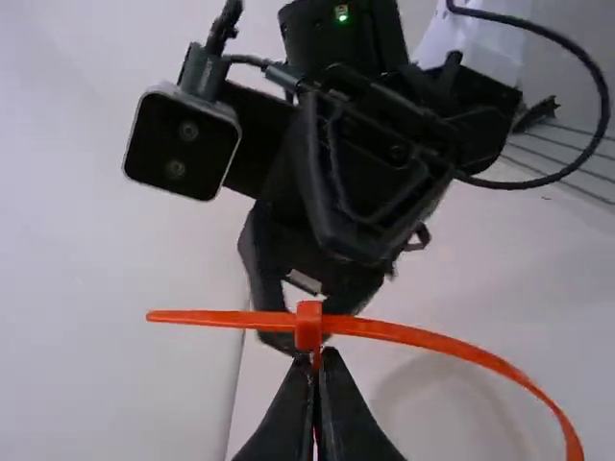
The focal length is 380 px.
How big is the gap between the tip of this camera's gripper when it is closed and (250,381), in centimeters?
64.5

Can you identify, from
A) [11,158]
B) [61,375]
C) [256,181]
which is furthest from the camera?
[11,158]

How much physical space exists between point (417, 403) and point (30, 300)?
0.483 metres

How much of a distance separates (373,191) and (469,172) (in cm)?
12.8

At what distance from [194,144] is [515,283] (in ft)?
1.672

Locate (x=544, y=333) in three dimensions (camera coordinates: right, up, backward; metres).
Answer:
(0.272, -0.119, -0.443)

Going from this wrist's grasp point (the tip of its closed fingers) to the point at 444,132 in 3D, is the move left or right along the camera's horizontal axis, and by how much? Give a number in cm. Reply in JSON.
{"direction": "right", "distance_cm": 5.4}

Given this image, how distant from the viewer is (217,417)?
620mm

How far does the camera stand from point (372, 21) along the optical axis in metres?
0.220

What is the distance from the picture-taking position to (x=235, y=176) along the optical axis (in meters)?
0.192

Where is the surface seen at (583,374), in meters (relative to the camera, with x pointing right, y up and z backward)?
(0.276, -0.144, -0.383)

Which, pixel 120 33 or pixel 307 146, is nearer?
pixel 307 146

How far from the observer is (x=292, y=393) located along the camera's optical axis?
70 millimetres

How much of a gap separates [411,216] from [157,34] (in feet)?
2.794

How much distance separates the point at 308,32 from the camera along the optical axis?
21.1cm

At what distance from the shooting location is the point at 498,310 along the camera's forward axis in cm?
50.7

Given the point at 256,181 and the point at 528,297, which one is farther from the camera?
the point at 528,297

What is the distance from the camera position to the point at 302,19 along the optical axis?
0.210 meters

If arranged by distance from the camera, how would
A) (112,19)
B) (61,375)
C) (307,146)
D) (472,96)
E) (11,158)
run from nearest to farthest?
(307,146), (472,96), (61,375), (11,158), (112,19)

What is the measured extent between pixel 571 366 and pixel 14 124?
82.2 cm

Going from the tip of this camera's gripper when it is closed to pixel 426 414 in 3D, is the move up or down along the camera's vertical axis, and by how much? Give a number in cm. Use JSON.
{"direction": "down", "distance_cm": 17.9}

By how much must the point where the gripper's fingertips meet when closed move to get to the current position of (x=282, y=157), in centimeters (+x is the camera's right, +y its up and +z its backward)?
(-1.5, 6.7, -6.5)

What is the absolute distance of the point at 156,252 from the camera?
721 mm

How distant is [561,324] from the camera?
44.1 cm

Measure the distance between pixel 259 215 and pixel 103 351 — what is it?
0.448 meters

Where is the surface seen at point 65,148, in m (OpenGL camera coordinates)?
(-0.437, 0.150, -0.649)

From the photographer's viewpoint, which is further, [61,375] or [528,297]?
[528,297]
